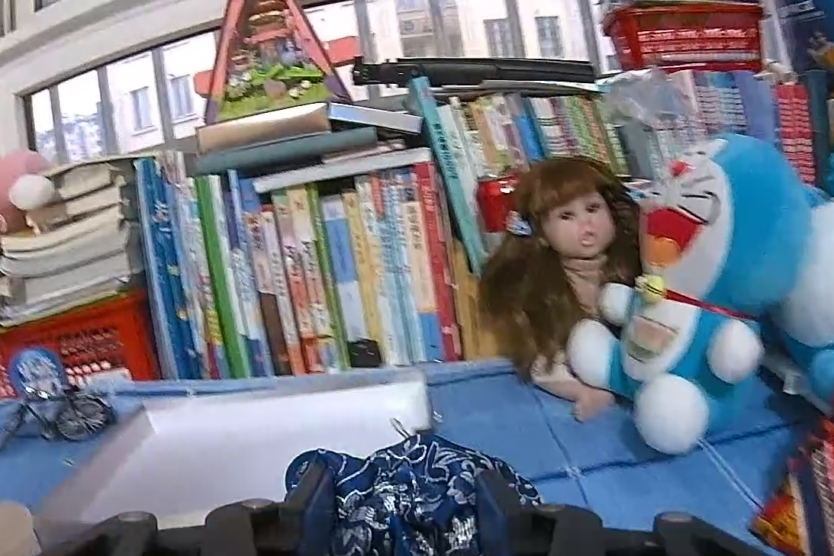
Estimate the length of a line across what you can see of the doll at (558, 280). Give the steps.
Actual span ~ 22.1 cm
Endpoints: (536, 383), (586, 158)
Span in pixels = sqrt((586 - 536)**2 + (383 - 158)**2) = 230 px
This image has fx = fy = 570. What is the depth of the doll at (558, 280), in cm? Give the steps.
Distance = focal length * actual span / span in pixels = 570 * 22.1 / 230 = 54.8 cm
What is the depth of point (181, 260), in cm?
62.7
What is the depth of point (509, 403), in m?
0.523
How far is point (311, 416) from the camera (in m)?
0.539
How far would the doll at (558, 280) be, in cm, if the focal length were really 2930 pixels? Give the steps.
Distance = focal length * actual span / span in pixels = 2930 * 22.1 / 230 = 281.5 cm
